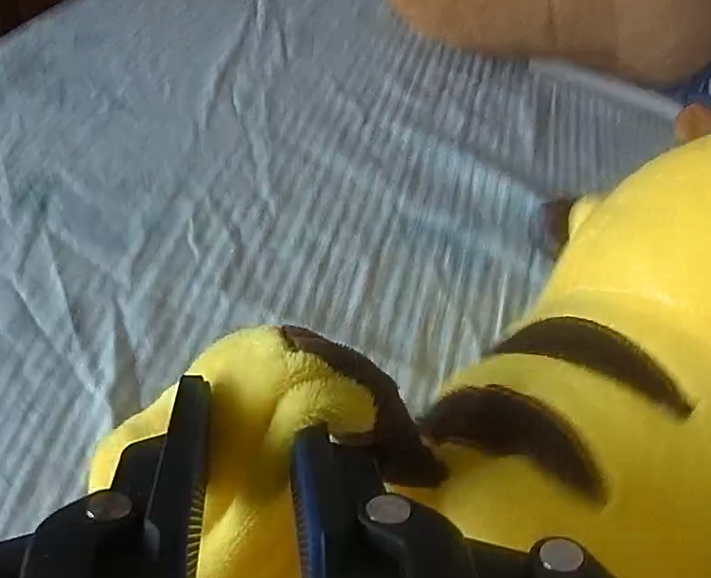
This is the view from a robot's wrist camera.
Prompt: What distance is pixel 366,180 from the camera at? (in centimeters)
Response: 34 cm

Prompt: What is the distance between the camera and pixel 573,124? (in centimeters)
Response: 41 cm

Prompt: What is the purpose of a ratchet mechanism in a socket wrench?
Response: It allows the handle to swing back freely while turning the fastener in only one direction.

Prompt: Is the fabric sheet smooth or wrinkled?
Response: The sheet is wrinkled, with many creases across its surface.

Prompt: How much more depth does pixel 491,321 have than pixel 3,369? (in centimeters)
Response: 6 cm

Prompt: Is the yellow Pikachu plush near 701,313 more in the foreground than the blue-sheeted bed near 21,201? Answer yes or no.
Response: yes

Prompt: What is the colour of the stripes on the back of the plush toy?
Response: Dark brown

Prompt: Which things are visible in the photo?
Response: Yellow plush toy, light blue sheet, black gripper jaws, tan object

